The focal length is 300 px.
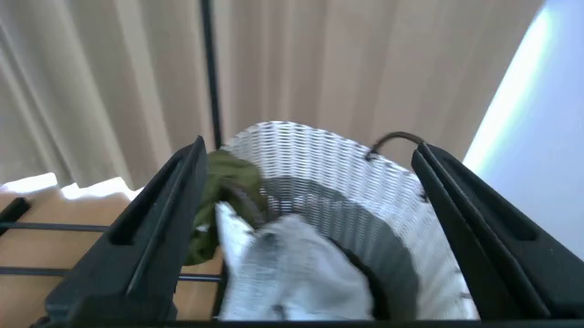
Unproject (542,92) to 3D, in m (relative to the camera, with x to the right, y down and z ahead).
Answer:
(0.534, -0.153, 0.623)

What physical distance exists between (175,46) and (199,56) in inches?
2.43

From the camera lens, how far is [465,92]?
78.5cm

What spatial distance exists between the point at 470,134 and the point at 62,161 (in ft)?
4.14

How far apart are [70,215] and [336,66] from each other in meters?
0.92

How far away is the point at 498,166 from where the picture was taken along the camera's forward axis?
74.3 centimetres

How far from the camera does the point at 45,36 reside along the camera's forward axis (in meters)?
0.74

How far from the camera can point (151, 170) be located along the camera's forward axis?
1016mm

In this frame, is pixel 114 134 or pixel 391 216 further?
pixel 114 134

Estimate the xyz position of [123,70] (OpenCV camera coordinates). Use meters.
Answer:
(-0.453, -0.255, 0.800)

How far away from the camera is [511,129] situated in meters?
0.70

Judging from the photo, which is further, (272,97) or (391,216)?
(272,97)

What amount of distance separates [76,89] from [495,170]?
45.53 inches

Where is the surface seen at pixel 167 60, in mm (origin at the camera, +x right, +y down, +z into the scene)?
(-327, -276, 784)

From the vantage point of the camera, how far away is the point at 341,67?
33.04 inches

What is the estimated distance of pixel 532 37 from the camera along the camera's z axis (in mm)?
633

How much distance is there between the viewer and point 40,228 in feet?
2.81

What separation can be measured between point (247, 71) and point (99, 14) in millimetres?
375

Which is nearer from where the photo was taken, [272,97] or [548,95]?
[548,95]

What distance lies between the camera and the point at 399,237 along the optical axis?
1.739 feet

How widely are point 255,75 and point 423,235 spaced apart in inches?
23.63
